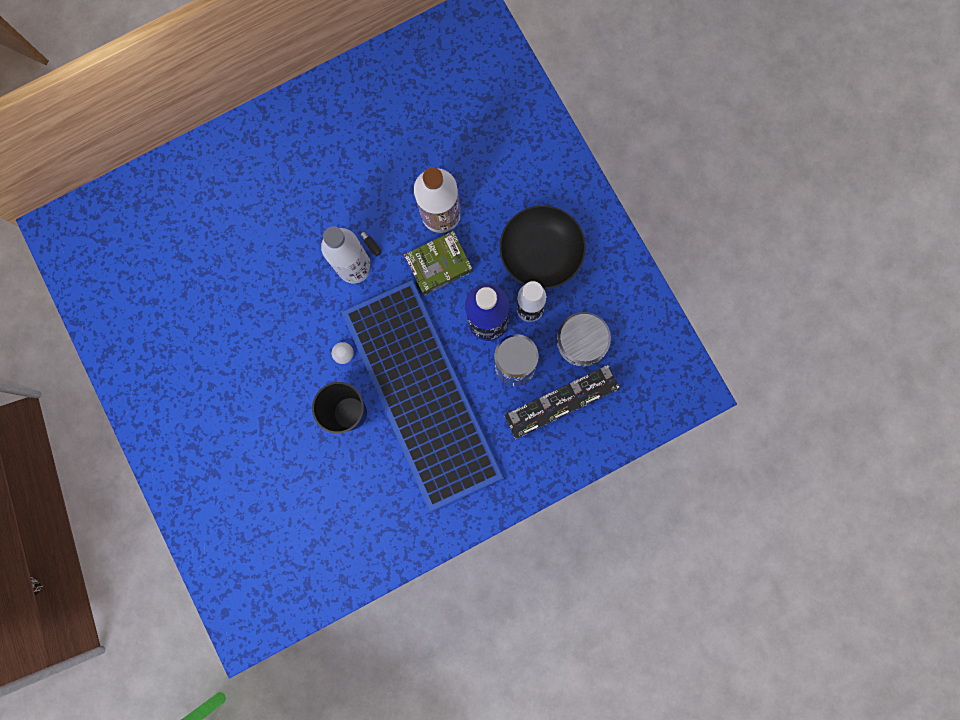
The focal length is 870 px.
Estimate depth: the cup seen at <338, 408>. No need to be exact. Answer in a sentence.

The cup seen at <338, 408> lies at roughly 1.4 m from the camera.

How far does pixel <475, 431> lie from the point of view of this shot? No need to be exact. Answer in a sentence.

Pixel <475, 431> sits 1.4 m from the camera.

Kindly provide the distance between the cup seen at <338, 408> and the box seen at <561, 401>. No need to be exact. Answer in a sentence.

The box seen at <561, 401> lies at a distance from the cup seen at <338, 408> of about 0.4 m.

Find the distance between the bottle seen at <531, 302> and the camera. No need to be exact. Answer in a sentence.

From where the picture was taken, the bottle seen at <531, 302> is about 1.3 m away.

